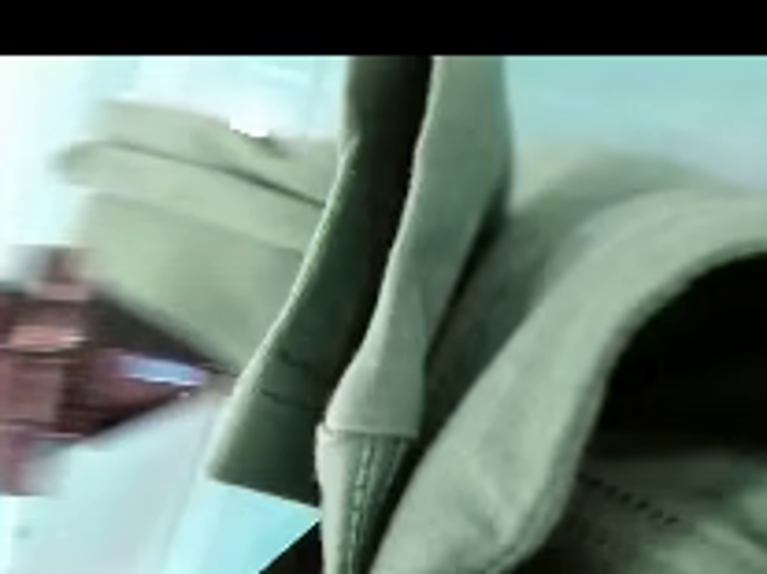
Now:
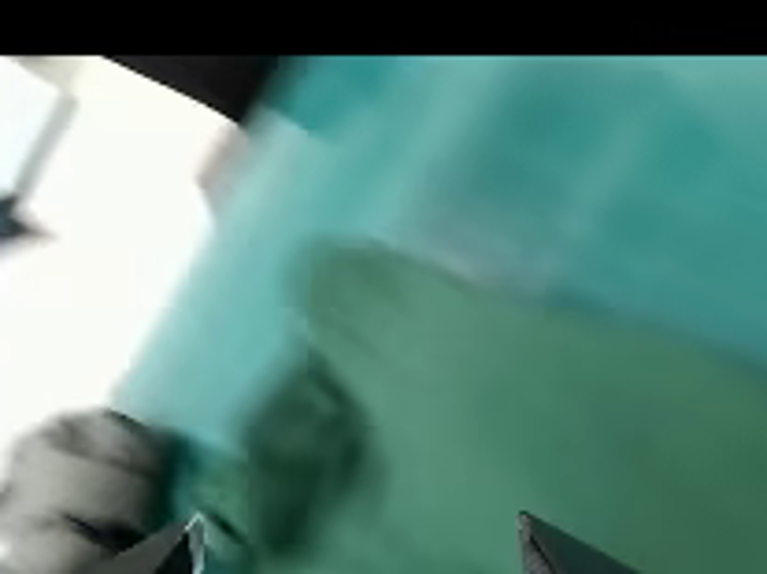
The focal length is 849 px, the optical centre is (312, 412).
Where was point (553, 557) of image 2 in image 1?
on the gripper
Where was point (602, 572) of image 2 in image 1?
on the gripper
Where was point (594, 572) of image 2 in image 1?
on the gripper
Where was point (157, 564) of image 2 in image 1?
on the gripper
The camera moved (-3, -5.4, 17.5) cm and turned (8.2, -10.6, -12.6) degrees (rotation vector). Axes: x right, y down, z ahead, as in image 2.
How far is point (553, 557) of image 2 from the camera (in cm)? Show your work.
Same point in image 1: it moves with the camera, so can't triangulate
Depth ≈ 15.3 cm
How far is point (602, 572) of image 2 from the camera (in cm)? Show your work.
Same point in image 1: it moves with the camera, so can't triangulate
Depth ≈ 14.2 cm
